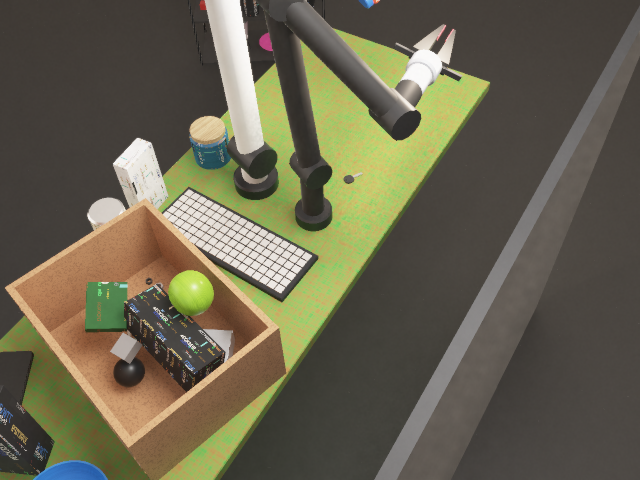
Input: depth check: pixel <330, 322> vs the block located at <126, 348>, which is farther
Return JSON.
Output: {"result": "pixel <330, 322>"}
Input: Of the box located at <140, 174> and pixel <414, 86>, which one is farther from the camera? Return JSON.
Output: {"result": "box located at <140, 174>"}
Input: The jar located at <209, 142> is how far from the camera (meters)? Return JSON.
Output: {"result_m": 1.54}
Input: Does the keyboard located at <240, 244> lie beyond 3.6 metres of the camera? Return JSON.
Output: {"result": false}
